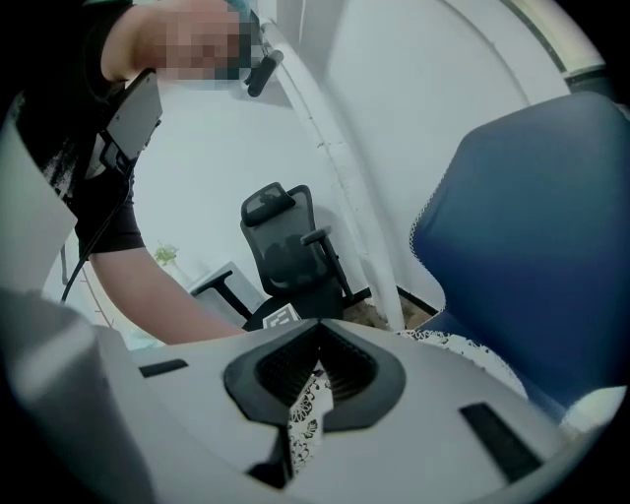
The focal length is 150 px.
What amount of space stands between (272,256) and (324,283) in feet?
1.189

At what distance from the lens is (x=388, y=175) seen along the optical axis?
62.1cm

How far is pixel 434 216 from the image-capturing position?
25.3 centimetres

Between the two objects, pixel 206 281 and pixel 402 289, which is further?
pixel 402 289

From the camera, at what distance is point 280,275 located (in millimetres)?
913

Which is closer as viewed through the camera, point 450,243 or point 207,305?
point 450,243

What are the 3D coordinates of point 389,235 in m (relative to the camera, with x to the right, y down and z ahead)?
(0.442, -0.086, 0.851)

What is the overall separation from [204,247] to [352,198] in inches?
44.66

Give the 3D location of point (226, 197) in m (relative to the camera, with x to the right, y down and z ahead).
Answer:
(-0.668, -0.392, 0.977)

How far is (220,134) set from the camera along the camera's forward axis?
2.869 feet

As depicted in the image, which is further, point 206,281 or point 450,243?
point 206,281

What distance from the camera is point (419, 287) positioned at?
2.505 ft

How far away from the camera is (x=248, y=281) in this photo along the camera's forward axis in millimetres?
1099

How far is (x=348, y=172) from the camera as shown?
1.788 feet

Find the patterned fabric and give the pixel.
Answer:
(306,409)

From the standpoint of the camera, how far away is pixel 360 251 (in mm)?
797

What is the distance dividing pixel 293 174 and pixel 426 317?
1.321 metres

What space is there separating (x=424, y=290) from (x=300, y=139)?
4.364 feet
